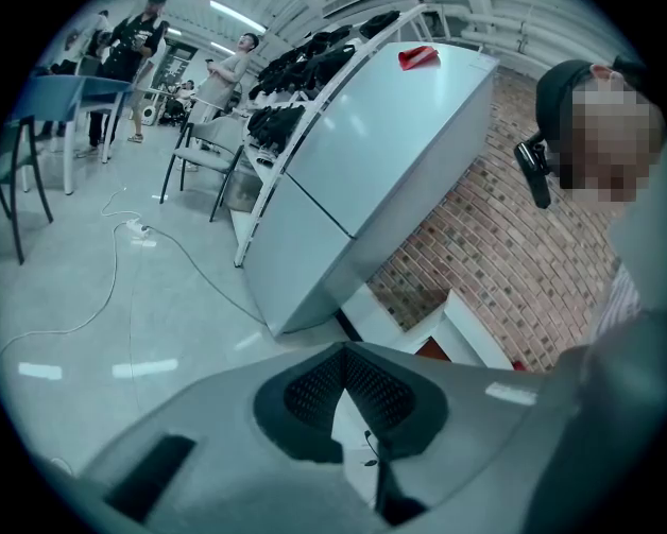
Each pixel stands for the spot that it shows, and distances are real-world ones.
Q1. How distant is point (327, 299) from point (197, 222)? Reply in plain English.
A1. The segment joining point (197, 222) and point (327, 299) has a length of 116.3cm.

Q2. Compute the depth of point (362, 294) in camera coordinates. Reply in plain English.
A2. In this image, the depth of point (362, 294) is roughly 108.8cm.

Q3. From this vantage point, how far off is point (327, 299)? Reply in plain English.
A3. Along the camera's viewing axis, point (327, 299) is 79.9cm out.

Q4. Need to know the nearer one: point (418, 181) or point (197, 222). Reply in plain English.
A4. Between point (418, 181) and point (197, 222), the one that comes first in depth is point (418, 181).

